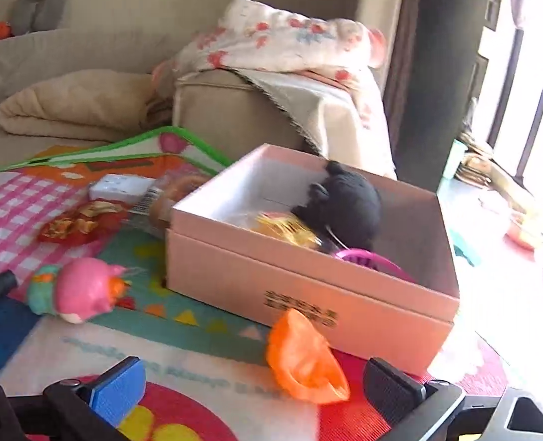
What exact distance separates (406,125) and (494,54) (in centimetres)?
293.2

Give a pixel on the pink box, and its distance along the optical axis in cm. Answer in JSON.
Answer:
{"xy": [312, 282], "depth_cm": 22.2}

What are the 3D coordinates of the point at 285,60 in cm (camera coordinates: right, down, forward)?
(2.3, -23.8, 51.8)

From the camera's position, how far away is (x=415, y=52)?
816mm

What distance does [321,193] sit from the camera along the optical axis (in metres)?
0.31

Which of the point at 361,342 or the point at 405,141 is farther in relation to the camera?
the point at 405,141

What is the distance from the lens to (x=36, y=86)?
0.72m

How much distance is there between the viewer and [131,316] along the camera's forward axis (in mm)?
233

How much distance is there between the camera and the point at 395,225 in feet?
1.26

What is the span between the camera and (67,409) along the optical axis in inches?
2.58

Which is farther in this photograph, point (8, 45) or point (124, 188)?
point (8, 45)

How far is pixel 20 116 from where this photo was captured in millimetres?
717

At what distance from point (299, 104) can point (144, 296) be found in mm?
297

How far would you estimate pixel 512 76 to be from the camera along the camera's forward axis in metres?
2.76

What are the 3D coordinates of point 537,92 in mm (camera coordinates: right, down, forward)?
(2225, -1164, 2412)

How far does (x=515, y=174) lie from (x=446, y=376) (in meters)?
3.21

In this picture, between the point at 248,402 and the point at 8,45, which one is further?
the point at 8,45

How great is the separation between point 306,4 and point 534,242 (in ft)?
6.01

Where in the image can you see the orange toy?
[305,361]
